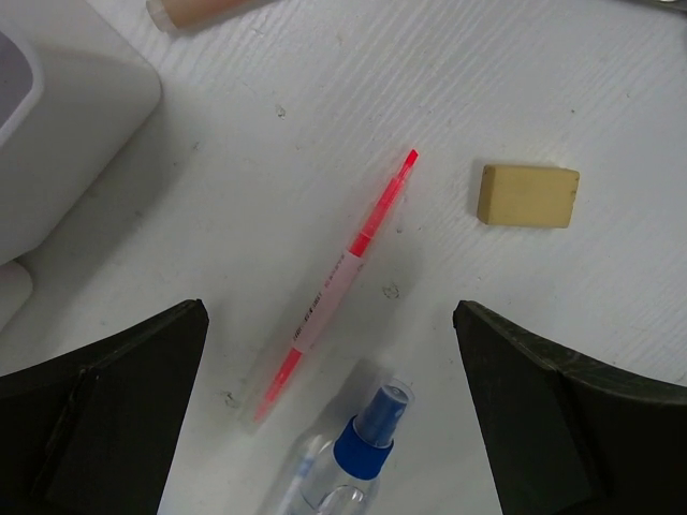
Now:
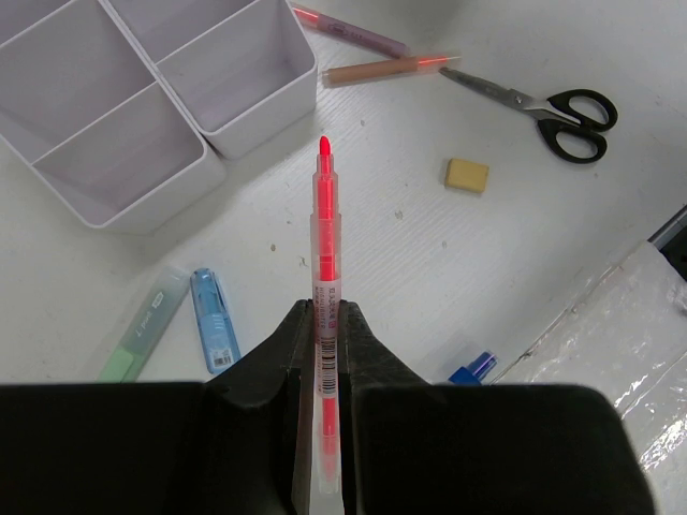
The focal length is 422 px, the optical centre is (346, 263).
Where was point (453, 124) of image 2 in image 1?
[493, 75]
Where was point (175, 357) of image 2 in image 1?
out of view
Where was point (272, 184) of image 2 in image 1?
[131, 278]
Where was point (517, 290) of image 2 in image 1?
hidden
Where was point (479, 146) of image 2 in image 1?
[554, 116]
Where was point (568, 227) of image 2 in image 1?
out of view
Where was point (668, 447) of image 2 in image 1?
out of view
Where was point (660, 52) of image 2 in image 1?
out of view
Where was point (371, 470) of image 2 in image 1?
on the gripper
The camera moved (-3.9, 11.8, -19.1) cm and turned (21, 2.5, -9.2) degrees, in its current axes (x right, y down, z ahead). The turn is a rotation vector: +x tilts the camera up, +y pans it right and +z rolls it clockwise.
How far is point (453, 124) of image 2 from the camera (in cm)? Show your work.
Same point in image 1: (493, 75)
Lens distortion: small
Corrected for the turn = (493, 75) rotated by (-21, -2.5, 9.2) degrees = (476, 263)
Parallax in y = 263 - 124 = 139 px
Pixels from centre = 263 - 263 = 0 px
Depth = (focal length * move down - pixels from centre * move ahead) / parallax = (422 * 11.8 - 0 * (-19.1)) / 139 = (4979.6 - 0) / 139 = 4979.6 / 139 = 35.8 cm
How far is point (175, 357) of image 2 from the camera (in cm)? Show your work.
Same point in image 1: out of view, so can't triangulate
Depth by eye ~ 34.0 cm
